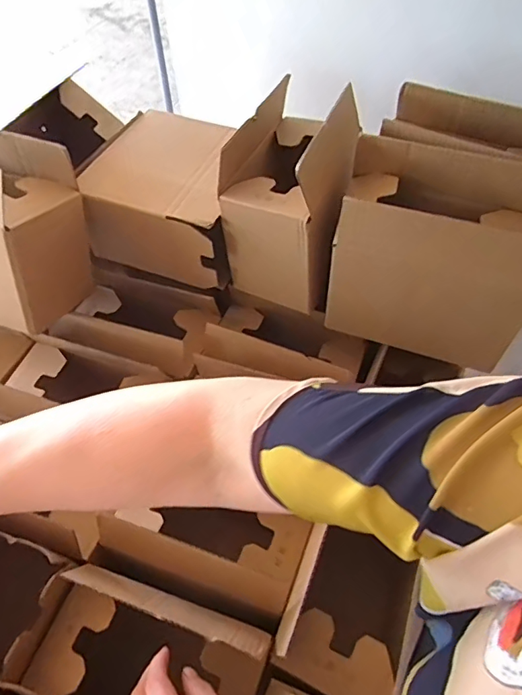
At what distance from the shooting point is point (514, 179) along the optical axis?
550 millimetres

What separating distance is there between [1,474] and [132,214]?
1.458 feet

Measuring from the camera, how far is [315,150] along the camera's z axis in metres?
0.572

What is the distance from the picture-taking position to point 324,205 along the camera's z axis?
0.602 meters

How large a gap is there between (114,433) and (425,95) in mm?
634

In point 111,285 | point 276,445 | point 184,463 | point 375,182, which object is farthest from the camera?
point 111,285

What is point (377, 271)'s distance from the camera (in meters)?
0.549

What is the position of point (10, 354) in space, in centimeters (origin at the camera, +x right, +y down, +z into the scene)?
(-38.6, 1.1, 74.1)

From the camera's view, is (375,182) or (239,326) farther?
(239,326)

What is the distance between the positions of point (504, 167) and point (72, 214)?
0.545m

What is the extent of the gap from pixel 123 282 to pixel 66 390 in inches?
8.28

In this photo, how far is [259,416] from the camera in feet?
0.902

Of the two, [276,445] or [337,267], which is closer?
[276,445]

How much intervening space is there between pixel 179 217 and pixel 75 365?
27.8 cm

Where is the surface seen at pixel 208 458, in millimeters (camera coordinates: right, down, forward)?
(-32, 68, 295)

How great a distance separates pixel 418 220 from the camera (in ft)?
1.601

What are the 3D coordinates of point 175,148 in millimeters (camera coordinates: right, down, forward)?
(-132, -306, 740)

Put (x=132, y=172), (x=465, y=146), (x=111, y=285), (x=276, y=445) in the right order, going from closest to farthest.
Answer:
(x=276, y=445) → (x=465, y=146) → (x=132, y=172) → (x=111, y=285)

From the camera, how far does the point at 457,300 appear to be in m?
0.551

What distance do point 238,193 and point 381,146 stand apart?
18.4 cm

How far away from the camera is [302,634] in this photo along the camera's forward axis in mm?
509

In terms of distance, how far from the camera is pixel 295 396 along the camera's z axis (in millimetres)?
276

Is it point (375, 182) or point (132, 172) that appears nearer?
point (375, 182)
